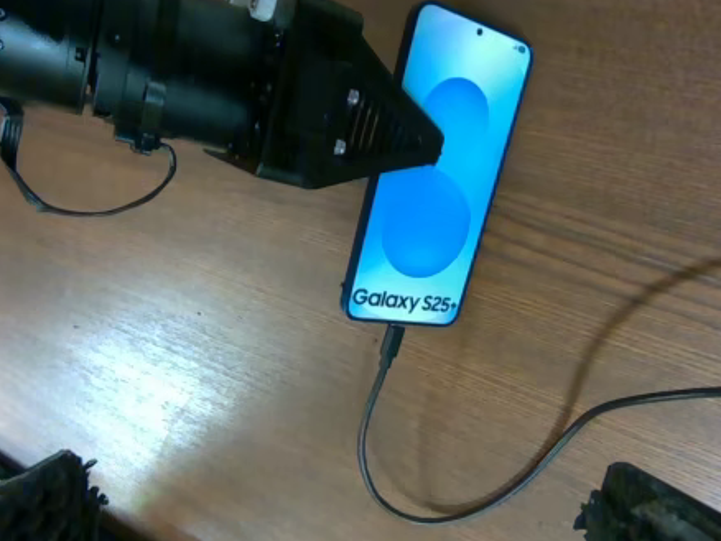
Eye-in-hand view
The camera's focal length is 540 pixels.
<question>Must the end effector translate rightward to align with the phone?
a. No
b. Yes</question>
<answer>b. Yes</answer>
